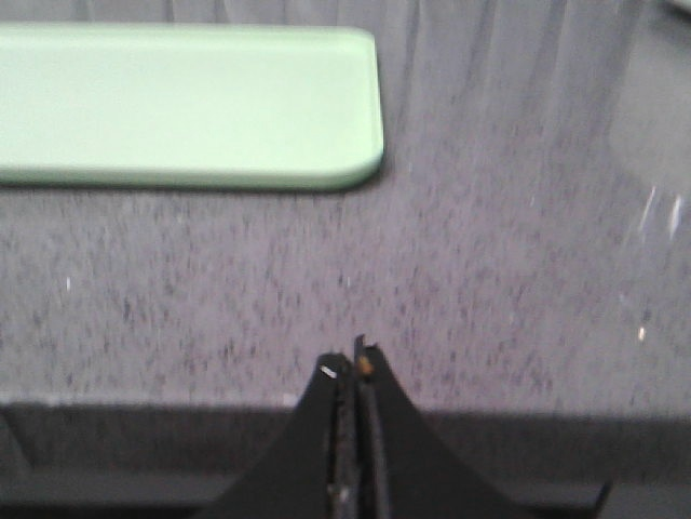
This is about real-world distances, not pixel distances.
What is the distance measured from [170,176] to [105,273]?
6.8cm

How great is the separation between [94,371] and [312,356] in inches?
2.92

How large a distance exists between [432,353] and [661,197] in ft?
0.560

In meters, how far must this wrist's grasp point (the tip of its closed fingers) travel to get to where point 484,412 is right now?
0.071

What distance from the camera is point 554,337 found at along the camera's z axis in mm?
195

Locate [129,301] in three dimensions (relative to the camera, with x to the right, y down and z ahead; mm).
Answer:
(-84, 21, 210)

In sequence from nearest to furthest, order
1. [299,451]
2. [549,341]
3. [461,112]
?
[299,451] → [549,341] → [461,112]

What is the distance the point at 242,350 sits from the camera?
0.623ft

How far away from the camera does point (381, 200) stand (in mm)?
274

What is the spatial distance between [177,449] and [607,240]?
20.2cm

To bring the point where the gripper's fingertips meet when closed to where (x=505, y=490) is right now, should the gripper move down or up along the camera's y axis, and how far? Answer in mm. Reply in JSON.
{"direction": "down", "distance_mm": 52}

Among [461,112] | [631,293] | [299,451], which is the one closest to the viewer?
[299,451]

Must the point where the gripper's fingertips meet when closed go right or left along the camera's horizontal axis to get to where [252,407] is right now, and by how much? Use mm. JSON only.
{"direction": "left", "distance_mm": 32}

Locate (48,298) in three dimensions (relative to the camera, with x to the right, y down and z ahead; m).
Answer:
(-0.116, 0.020, 0.212)

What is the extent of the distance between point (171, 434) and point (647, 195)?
25.4 centimetres

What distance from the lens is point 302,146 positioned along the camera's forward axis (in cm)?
32.0

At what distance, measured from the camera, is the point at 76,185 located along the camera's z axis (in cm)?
28.4

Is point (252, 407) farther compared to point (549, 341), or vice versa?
point (549, 341)

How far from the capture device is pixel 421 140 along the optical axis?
0.333m

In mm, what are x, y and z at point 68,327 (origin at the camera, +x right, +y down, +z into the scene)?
(-101, 30, 199)

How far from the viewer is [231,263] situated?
23.0 centimetres

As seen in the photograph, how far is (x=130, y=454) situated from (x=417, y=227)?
15.2cm

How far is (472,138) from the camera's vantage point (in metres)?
0.335

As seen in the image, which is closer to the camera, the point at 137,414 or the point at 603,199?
the point at 137,414

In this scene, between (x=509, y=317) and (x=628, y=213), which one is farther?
(x=628, y=213)

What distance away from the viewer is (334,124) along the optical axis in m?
0.346

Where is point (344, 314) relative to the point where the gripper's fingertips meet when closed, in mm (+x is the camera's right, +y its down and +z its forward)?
(-2, -6, 89)
